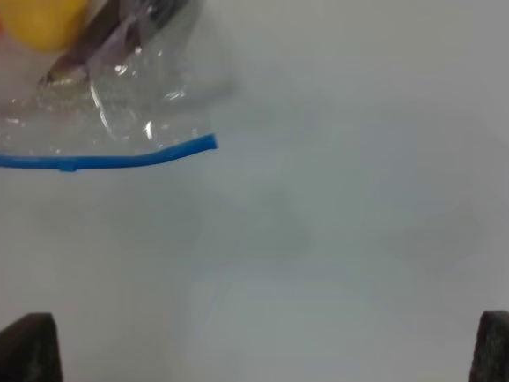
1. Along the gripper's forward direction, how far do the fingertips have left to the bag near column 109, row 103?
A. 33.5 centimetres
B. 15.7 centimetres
A
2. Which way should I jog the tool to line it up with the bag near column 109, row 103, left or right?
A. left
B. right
A
